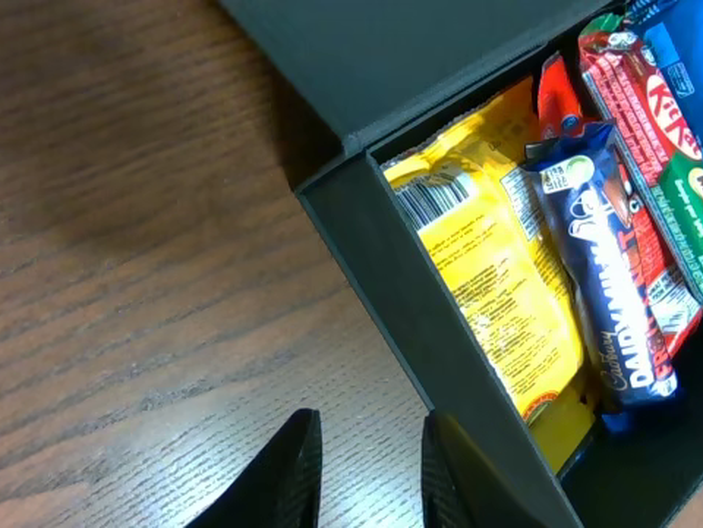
Operator: If the gripper's fingertips are the origin and the axes are the camera's (x right, y down, z forward), what are the packet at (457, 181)'s coordinates in inches?
Robot: (1.4, -2.6, 3.7)
Operator: Express the barcode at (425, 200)'s location in a fingertip-centered frame whose axes match the camera (x right, y down, z forward). Units: inches.
Robot: (0.9, -2.3, 3.5)
